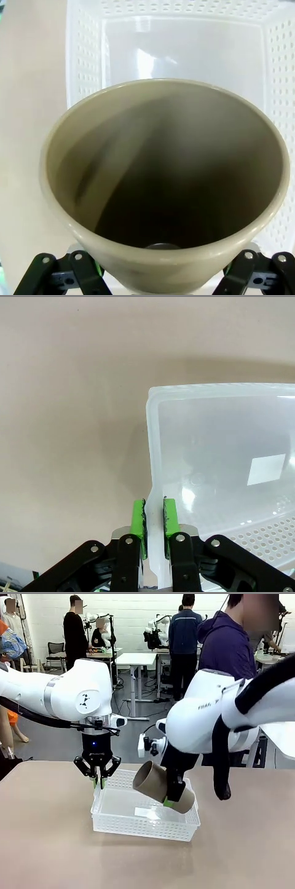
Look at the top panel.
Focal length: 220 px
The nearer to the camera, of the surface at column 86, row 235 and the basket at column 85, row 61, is the surface at column 86, row 235.
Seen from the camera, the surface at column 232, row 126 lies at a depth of 10.9 centimetres.
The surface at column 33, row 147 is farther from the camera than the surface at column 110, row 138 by 14.2 centimetres.
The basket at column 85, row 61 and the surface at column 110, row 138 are 10.6 centimetres apart.
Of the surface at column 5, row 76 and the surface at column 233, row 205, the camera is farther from the surface at column 5, row 76.
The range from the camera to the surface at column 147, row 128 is 12.7 centimetres.
